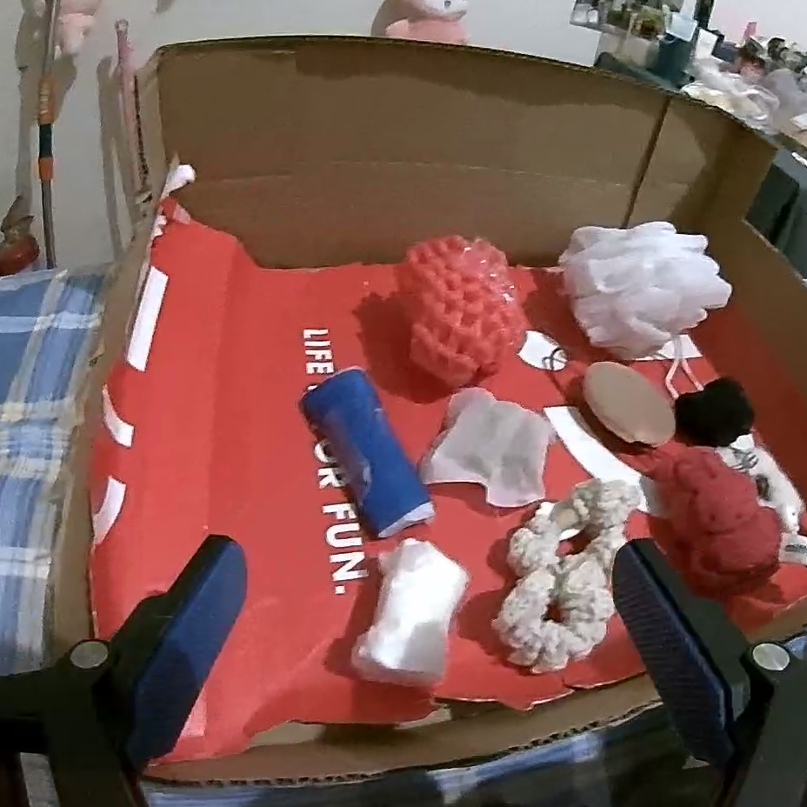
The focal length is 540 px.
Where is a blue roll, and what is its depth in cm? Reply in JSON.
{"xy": [341, 408], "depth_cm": 22.0}
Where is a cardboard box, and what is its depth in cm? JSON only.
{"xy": [326, 149], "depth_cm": 25.3}
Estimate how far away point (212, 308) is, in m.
0.238
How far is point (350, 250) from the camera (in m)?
0.305
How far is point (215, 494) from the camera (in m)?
0.188
